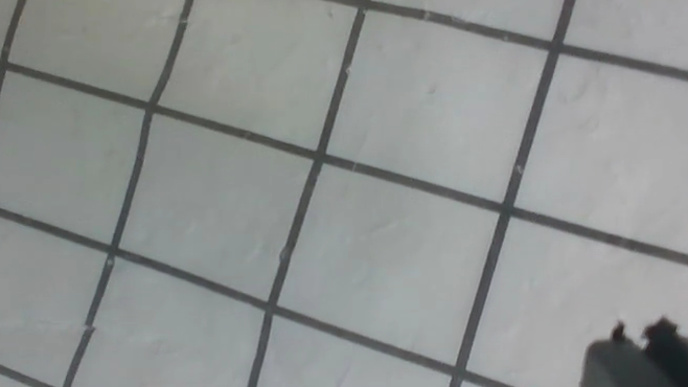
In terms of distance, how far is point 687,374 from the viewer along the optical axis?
0.102m

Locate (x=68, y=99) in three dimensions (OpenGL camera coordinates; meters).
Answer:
(-0.077, 0.026, -0.261)

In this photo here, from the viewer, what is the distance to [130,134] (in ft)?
0.837

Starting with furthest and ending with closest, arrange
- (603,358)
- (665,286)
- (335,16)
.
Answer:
1. (335,16)
2. (665,286)
3. (603,358)

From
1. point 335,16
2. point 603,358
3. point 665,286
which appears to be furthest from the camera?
point 335,16

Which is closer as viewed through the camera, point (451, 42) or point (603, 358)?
point (603, 358)

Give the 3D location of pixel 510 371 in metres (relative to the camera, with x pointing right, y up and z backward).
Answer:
(0.039, -0.042, -0.226)

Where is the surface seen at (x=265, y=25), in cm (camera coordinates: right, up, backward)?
(-2.1, 4.4, -24.9)

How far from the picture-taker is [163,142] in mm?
253

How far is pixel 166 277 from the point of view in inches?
9.78

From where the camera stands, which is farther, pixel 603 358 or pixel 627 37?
pixel 627 37

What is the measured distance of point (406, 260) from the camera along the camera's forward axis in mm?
234

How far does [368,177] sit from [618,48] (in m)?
0.066

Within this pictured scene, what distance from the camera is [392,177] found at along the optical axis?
0.777 ft

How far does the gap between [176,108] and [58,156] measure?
0.037 m

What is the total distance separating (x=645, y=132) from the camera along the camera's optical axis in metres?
0.225

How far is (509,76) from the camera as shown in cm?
23.3

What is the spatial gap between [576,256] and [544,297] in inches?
0.47

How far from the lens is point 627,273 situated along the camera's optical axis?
0.729ft
